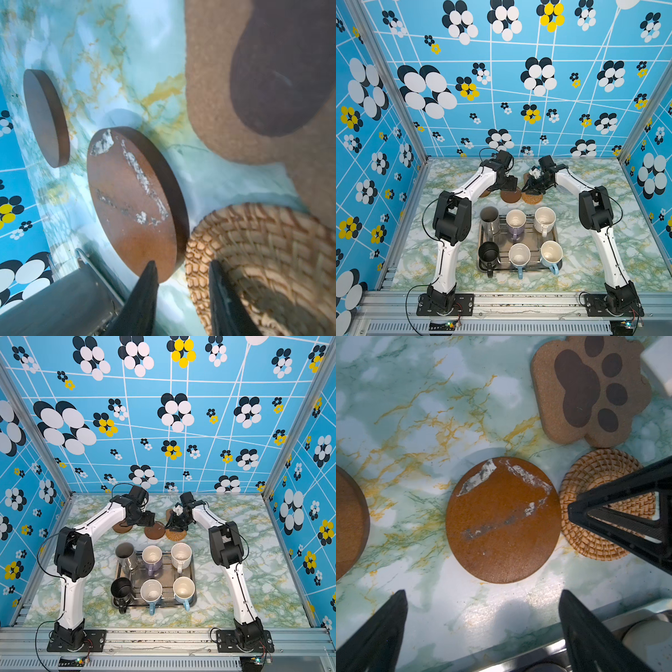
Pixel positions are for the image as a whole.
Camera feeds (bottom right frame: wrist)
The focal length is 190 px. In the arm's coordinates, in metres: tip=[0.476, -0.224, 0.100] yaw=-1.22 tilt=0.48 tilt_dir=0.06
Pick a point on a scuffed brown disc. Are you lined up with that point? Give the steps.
Scuffed brown disc: at (503, 522)
Where the gripper would land: (467, 551)
Error right in the image ≈ 0.032 m
Error up in the image ≈ 0.024 m
Image right, in the arm's axes = (cos(yaw), sin(yaw)) = (cos(-1.22), sin(-1.22)) = (0.344, -0.939)
Image up, in the arm's axes = (-sin(yaw), cos(yaw)) = (0.939, 0.344)
Move = error right · image right + error up · image up = 0.032 · (0.344, -0.939) + 0.024 · (0.939, 0.344) = (0.034, -0.022) m
Goal = tip + move = (0.476, -0.224) + (0.034, -0.022) = (0.510, -0.246) m
Length of the move = √(0.034² + (-0.022)²) = 0.040 m
Lined up (within 0.02 m)? 0.040 ≥ 0.02, so no
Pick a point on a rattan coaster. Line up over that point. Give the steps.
Rattan coaster: at (602, 469)
Where the gripper would land: (467, 551)
Error right in the image ≈ 0.133 m
Error up in the image ≈ 0.070 m
Image right, in the arm's axes = (cos(yaw), sin(yaw)) = (cos(-1.22), sin(-1.22)) = (0.344, -0.939)
Image up, in the arm's axes = (-sin(yaw), cos(yaw)) = (0.939, 0.344)
Move = error right · image right + error up · image up = 0.133 · (0.344, -0.939) + 0.070 · (0.939, 0.344) = (0.111, -0.101) m
Goal = tip + move = (0.476, -0.224) + (0.111, -0.101) = (0.587, -0.325) m
Length of the move = √(0.111² + (-0.101)²) = 0.150 m
Lined up before the move (within 0.02 m)? 0.150 ≥ 0.02, so no
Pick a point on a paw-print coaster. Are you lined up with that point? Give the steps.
Paw-print coaster: at (588, 391)
Where the gripper would land: (467, 551)
Error right in the image ≈ 0.117 m
Error up in the image ≈ 0.142 m
Image right, in the arm's axes = (cos(yaw), sin(yaw)) = (cos(-1.22), sin(-1.22)) = (0.344, -0.939)
Image up, in the arm's axes = (-sin(yaw), cos(yaw)) = (0.939, 0.344)
Move = error right · image right + error up · image up = 0.117 · (0.344, -0.939) + 0.142 · (0.939, 0.344) = (0.174, -0.061) m
Goal = tip + move = (0.476, -0.224) + (0.174, -0.061) = (0.650, -0.285) m
Length of the move = √(0.174² + (-0.061)²) = 0.184 m
Lined up (within 0.02 m)? 0.184 ≥ 0.02, so no
